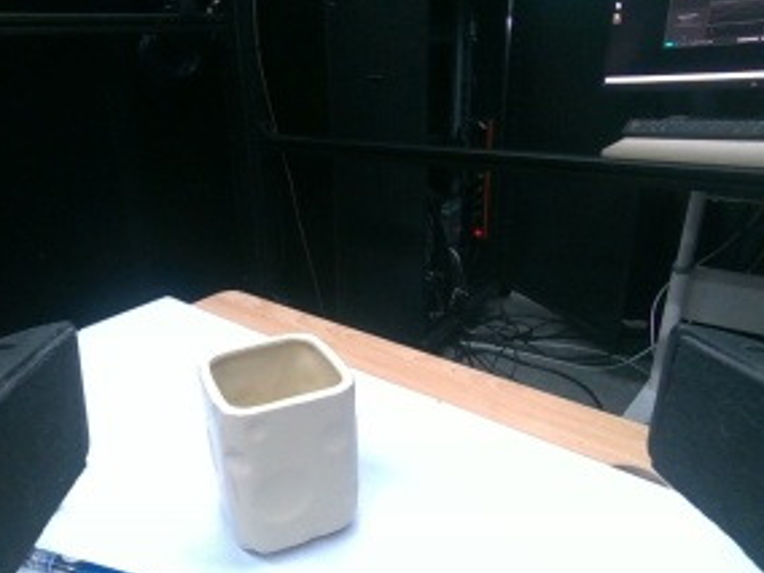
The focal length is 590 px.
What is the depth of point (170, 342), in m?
0.64
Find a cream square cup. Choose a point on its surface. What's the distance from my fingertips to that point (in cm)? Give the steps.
Where the fingertips would meet: pixel (347, 337), depth ≈ 11.2 cm
Cream square cup: pixel (267, 388), depth ≈ 39.6 cm
Forward = object depth - fingertip depth = 39.6 - 11.2 = 28.4 cm
Right of the fingertips ≈ -3.2 cm
Down from the fingertips ≈ 5.1 cm
Straight-line distance = sqrt(forward^2 + right^2 + down^2) = sqrt(28.4^2 + (-3.2)^2 + 5.1^2) = 29.0 cm
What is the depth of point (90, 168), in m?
1.33
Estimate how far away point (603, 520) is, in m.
0.37
